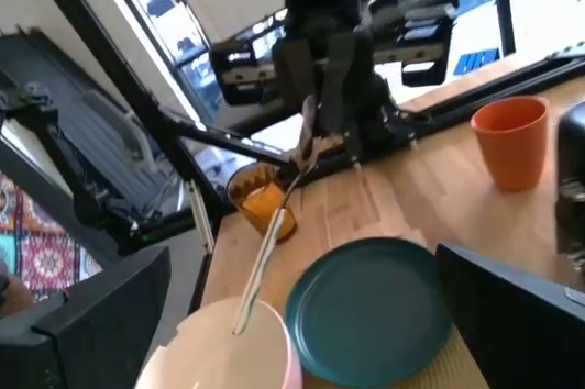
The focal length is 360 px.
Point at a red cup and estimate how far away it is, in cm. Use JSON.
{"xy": [511, 142], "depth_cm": 41.8}
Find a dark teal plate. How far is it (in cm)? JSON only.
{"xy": [367, 317], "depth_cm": 41.7}
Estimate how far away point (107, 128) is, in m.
2.924
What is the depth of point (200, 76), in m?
3.424
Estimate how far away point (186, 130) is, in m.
0.665
